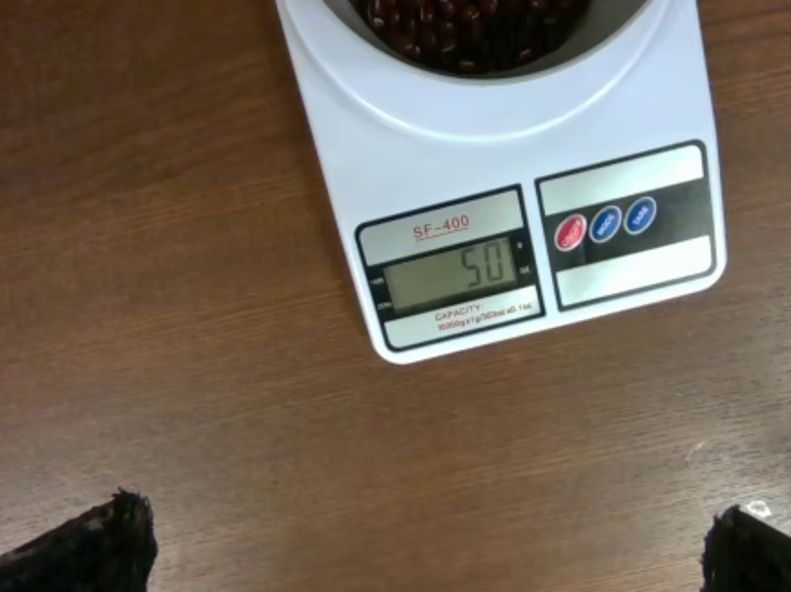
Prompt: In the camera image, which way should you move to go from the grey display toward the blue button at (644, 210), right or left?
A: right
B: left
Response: A

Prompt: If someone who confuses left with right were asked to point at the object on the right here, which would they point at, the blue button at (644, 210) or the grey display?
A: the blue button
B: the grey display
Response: B

